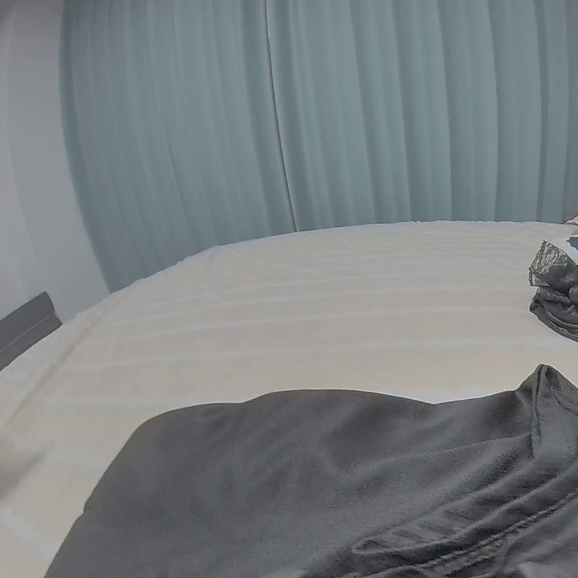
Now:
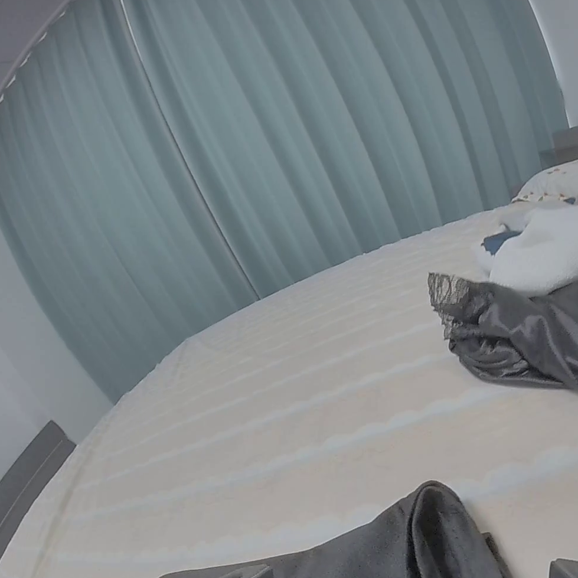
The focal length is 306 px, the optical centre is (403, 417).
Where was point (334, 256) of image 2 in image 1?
[383, 214]
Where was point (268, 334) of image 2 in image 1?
[326, 258]
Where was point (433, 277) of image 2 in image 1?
[544, 245]
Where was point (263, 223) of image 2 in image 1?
[326, 162]
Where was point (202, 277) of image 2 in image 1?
[247, 195]
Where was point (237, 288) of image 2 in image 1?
[277, 215]
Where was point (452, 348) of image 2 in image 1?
[534, 306]
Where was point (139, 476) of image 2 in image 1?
[176, 338]
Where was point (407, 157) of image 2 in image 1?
[484, 151]
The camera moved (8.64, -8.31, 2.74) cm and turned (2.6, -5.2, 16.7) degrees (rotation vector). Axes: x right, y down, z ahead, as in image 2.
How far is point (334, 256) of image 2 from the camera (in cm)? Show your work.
Same point in image 1: (383, 214)
Lens distortion: too large to triangulate
Estimated depth ~ 133.3 cm
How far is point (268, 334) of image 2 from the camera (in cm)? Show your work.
Same point in image 1: (326, 258)
Lens distortion: too large to triangulate
Estimated depth ~ 60.6 cm
